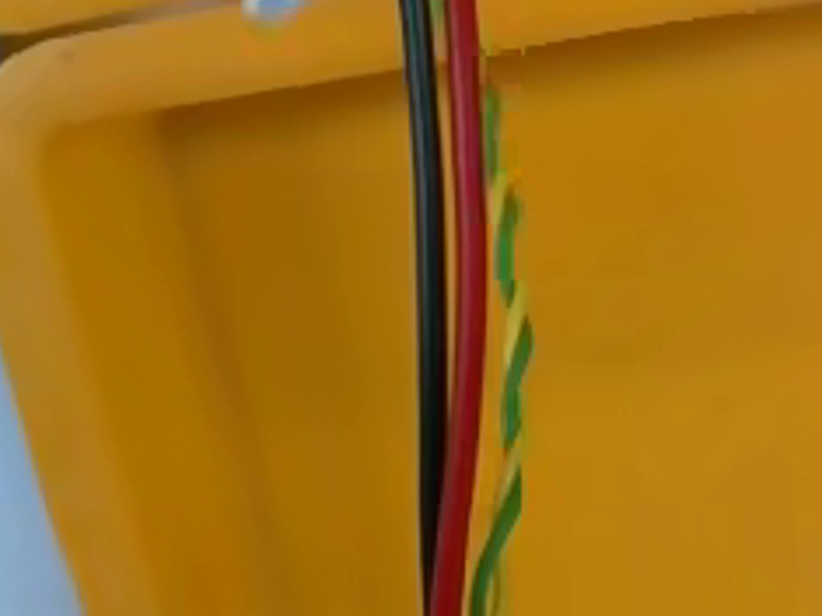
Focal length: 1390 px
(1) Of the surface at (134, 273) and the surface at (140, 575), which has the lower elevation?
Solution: The surface at (134, 273).
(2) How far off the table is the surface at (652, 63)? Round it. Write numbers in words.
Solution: Zero centimetres.
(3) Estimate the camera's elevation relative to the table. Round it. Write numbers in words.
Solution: Thirty centimetres.
